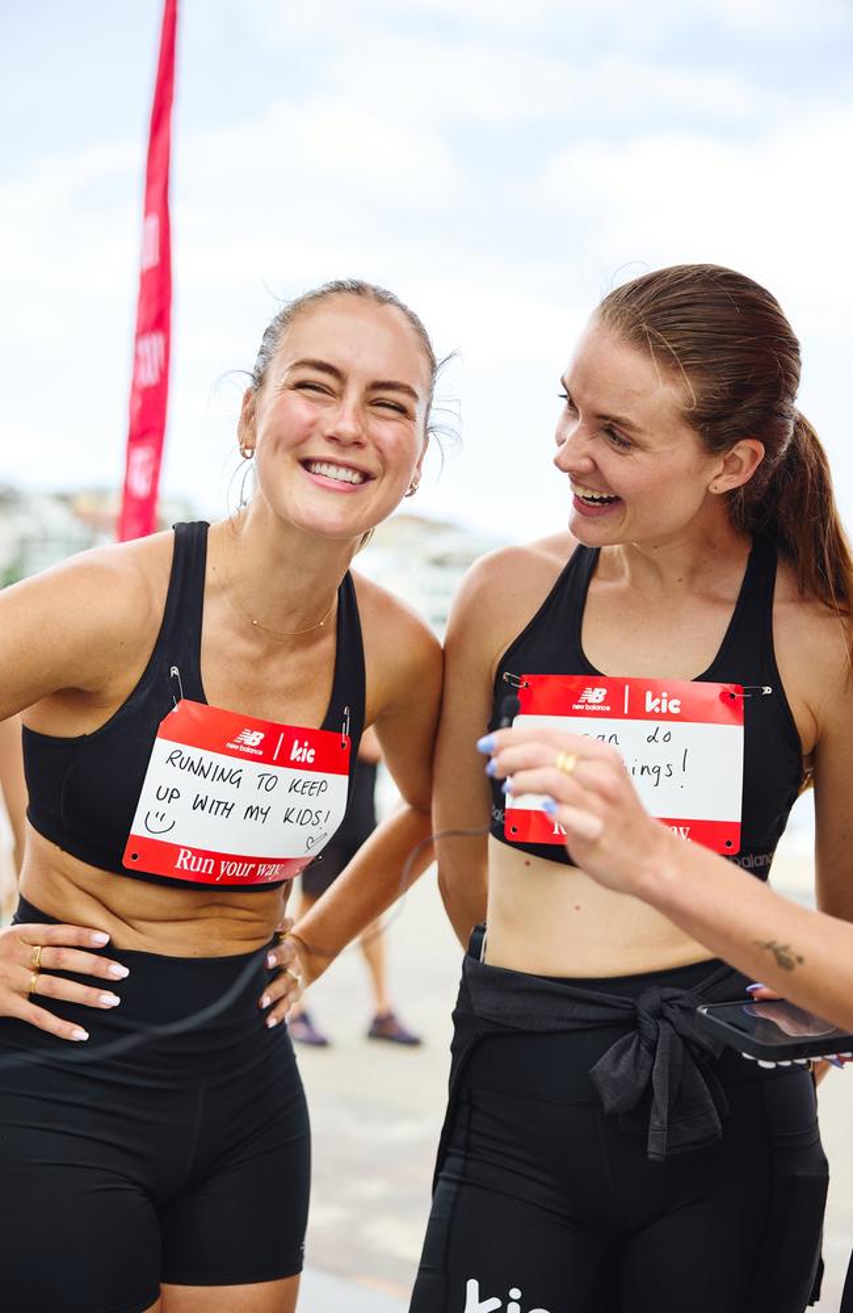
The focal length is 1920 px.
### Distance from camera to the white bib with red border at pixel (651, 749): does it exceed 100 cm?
yes

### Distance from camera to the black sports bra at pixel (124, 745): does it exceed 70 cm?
yes

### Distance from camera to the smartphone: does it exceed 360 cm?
no

